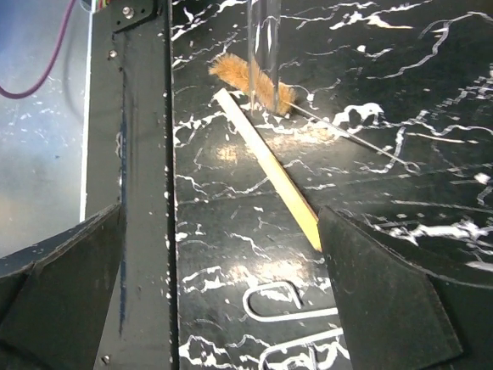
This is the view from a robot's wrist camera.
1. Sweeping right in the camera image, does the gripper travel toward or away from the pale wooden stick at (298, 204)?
toward
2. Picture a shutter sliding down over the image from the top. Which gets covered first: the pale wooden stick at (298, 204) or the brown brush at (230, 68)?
the brown brush
